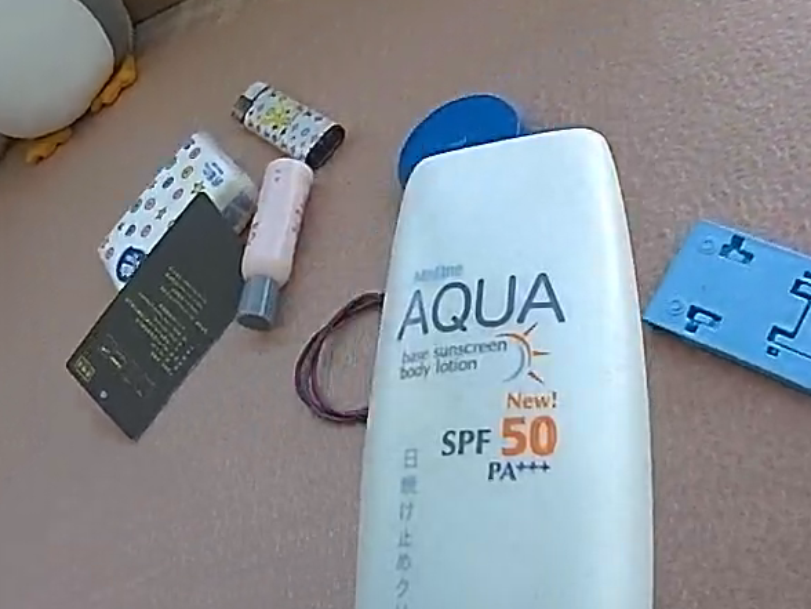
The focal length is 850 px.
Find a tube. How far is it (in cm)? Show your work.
Position in the image: (511, 484)
Edge pixels: (355, 574), (652, 591)
Size in the image = sqrt((652 - 355)**2 + (591 - 574)**2) = 297 px
Real size ~ 4.2 cm
Distance = focal length * real size / size in the image = 850 * 4.2 / 297 = 12.0 cm
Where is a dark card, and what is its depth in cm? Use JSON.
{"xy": [159, 318], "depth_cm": 33.5}
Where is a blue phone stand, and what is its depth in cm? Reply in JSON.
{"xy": [807, 325], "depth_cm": 21.7}
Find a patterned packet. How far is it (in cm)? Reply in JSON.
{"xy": [179, 194], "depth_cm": 34.0}
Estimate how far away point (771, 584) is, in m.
0.202
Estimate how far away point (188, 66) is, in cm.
44.8
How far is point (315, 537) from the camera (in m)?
0.273
